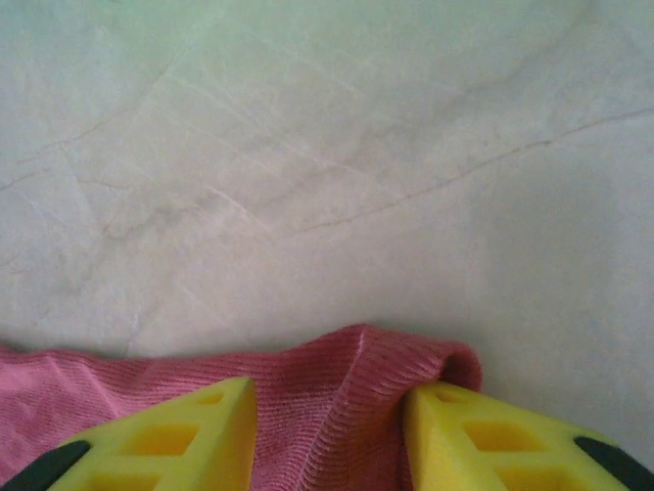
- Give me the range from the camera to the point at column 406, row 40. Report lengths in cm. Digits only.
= 9.4
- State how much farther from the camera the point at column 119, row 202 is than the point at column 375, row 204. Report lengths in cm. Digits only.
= 4.0
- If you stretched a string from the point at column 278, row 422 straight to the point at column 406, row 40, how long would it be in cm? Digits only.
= 10.3
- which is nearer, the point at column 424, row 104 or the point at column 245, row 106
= point at column 424, row 104
